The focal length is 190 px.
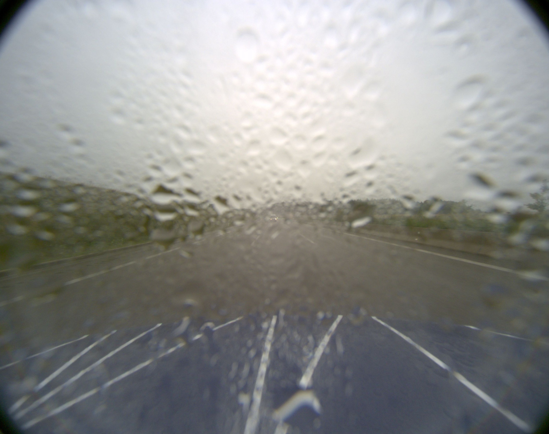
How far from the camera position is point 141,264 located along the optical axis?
7.31 m

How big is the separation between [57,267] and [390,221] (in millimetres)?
17269

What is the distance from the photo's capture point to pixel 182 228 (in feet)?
79.0

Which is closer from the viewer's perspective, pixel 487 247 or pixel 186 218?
pixel 487 247

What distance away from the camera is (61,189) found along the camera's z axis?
50.0ft

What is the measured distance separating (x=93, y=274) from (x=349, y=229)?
17.7m

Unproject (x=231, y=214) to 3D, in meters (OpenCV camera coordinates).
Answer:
(-13.59, -1.38, 59.17)

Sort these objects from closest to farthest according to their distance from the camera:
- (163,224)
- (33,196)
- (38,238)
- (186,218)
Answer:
1. (38,238)
2. (33,196)
3. (163,224)
4. (186,218)

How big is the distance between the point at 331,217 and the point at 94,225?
2370cm

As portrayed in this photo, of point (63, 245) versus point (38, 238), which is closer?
point (38, 238)

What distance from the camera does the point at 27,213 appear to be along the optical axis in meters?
10.6

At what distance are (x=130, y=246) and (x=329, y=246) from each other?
12.1m

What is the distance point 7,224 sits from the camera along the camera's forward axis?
9.24m

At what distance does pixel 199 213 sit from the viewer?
1486 inches

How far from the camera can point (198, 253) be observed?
30.6 ft

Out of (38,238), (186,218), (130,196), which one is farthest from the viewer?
(186,218)

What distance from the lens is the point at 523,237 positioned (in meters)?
5.93

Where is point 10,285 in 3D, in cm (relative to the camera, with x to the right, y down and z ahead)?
(-738, 184, 536)

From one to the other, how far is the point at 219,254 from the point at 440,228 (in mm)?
10151

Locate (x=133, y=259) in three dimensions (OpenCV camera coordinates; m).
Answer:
(-6.19, 1.77, 8.44)

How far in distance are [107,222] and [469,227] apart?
2159 cm

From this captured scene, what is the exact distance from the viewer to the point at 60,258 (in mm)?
9685

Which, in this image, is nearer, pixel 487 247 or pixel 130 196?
pixel 487 247
